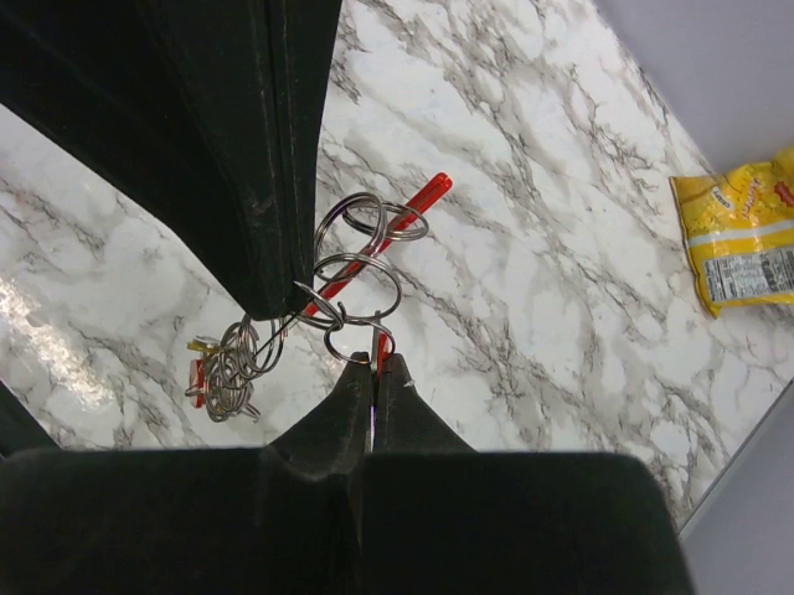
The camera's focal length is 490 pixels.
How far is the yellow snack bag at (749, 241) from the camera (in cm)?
54.7
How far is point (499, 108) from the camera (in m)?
0.516
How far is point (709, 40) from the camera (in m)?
0.514
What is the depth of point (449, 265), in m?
0.478
